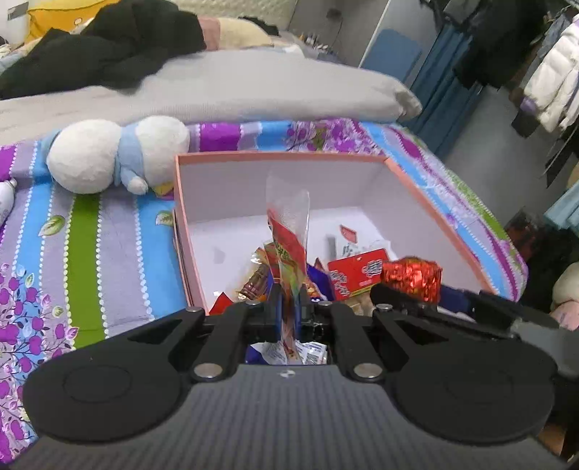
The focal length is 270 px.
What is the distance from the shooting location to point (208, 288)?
30.7cm

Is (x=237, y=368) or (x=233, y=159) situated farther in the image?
(x=233, y=159)

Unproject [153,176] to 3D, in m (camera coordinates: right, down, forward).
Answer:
(-0.187, -0.069, 0.335)

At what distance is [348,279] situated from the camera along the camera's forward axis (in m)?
0.315

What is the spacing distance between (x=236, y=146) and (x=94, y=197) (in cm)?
26.4

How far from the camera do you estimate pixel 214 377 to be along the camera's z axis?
57mm

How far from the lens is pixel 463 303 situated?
0.589ft

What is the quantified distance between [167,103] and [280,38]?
865 mm

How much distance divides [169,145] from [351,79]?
72.9cm

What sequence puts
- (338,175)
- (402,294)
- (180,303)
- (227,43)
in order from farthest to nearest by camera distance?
(227,43), (338,175), (180,303), (402,294)

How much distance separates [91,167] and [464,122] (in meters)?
2.479

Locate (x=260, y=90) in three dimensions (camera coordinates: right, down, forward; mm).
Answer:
(-69, -318, 571)

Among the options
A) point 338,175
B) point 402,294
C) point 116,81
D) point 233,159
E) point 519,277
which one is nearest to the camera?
point 402,294

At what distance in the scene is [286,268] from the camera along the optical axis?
0.453 ft

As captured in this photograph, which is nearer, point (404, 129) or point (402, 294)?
point (402, 294)

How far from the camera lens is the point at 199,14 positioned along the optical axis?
120.7cm

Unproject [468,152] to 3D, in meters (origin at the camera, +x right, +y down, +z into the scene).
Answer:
(1.528, -0.639, 1.893)

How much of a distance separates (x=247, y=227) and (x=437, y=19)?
2388 mm

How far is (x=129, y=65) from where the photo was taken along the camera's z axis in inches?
18.65

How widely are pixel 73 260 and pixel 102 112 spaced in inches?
12.56

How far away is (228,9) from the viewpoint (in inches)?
50.03

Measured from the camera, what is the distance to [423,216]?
0.374m

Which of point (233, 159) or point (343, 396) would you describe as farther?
point (233, 159)
